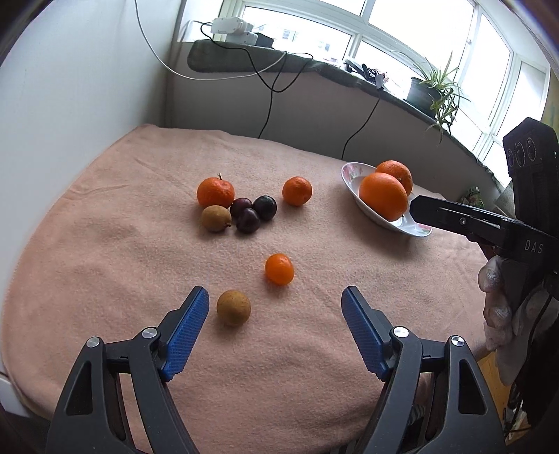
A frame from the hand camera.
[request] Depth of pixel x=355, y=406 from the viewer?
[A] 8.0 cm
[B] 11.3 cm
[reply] [B] 11.3 cm
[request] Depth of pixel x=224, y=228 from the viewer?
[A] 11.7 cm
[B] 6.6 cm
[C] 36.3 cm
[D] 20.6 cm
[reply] [D] 20.6 cm
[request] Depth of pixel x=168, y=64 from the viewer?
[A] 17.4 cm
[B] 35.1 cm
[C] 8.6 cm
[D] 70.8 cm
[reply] [B] 35.1 cm
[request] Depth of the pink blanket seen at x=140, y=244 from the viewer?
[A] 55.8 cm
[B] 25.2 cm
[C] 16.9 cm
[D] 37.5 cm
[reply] [C] 16.9 cm
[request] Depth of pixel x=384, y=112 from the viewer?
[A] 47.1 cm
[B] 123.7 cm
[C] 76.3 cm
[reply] [A] 47.1 cm
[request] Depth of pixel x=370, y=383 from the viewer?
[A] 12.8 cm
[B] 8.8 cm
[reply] [A] 12.8 cm
